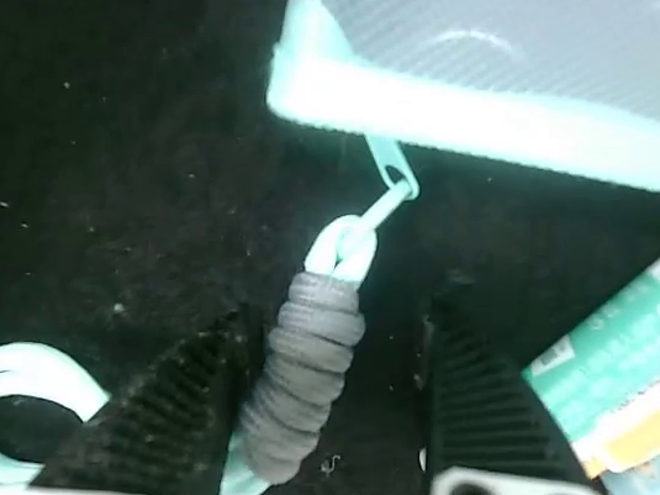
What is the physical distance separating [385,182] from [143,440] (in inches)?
2.71

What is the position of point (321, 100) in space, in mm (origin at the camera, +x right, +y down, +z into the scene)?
(-1, -23, 87)

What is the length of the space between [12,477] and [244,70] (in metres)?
0.114

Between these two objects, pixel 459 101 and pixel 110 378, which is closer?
pixel 459 101

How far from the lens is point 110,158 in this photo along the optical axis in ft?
0.386

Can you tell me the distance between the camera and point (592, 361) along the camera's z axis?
120mm

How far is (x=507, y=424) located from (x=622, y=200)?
2.36 inches

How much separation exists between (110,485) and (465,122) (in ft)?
0.254

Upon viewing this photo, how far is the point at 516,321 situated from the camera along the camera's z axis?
133mm

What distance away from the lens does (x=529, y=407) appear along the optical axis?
0.315 ft

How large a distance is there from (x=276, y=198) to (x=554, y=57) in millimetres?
62

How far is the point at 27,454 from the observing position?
144mm

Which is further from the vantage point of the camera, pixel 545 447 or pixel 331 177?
pixel 331 177

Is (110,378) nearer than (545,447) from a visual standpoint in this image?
No

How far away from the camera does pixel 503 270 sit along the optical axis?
129 millimetres

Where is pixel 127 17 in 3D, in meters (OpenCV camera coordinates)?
(-0.039, -0.044, 0.108)

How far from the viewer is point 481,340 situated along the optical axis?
0.375 feet

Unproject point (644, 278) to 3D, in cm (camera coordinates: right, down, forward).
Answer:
(6.8, 0.7, 12.2)

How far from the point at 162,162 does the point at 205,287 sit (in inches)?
1.19

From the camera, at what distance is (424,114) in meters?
0.090

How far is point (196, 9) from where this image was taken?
0.351 ft
